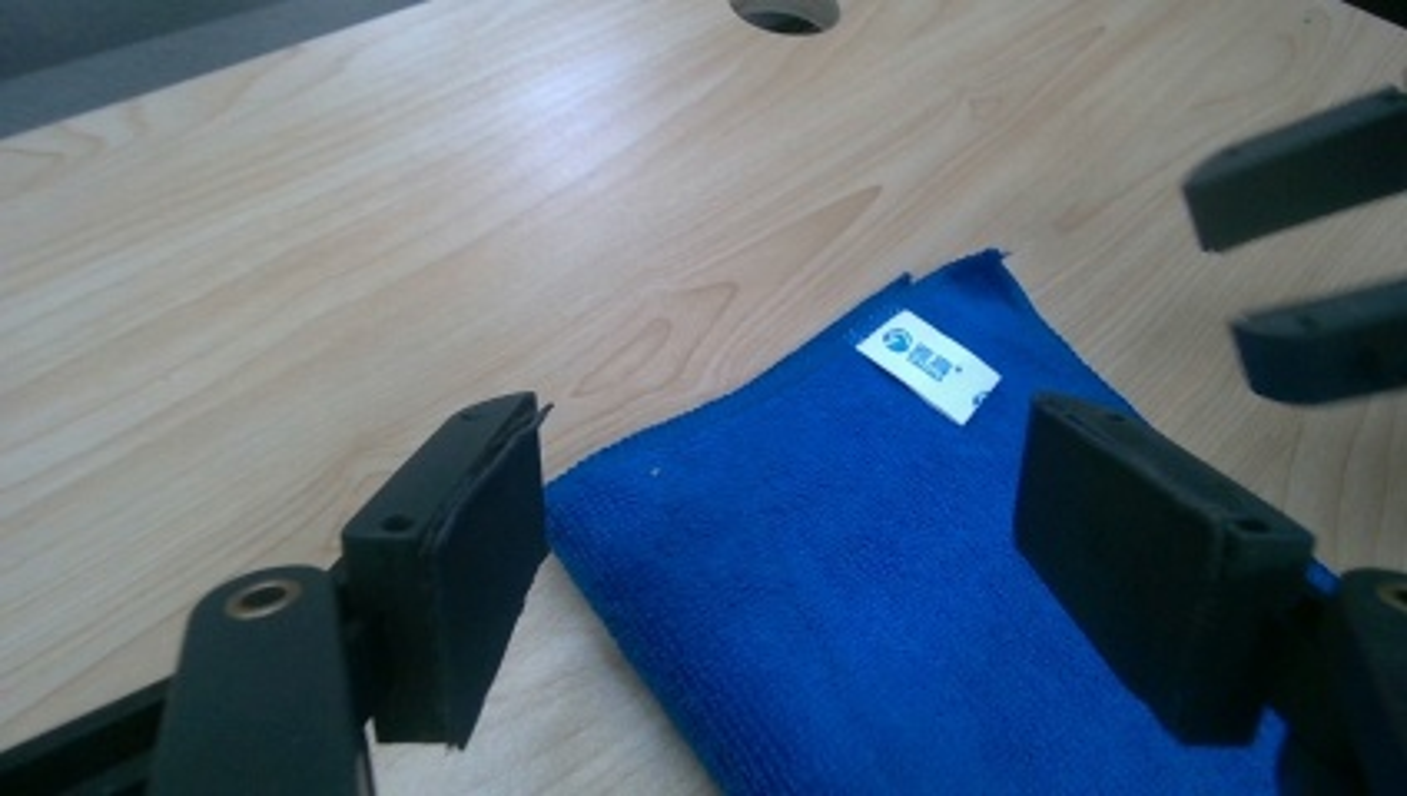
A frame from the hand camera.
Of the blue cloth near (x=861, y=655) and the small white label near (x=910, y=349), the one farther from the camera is the small white label.
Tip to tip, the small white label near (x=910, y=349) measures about 1.3in.
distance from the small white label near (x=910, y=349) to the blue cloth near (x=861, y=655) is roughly 3.3in
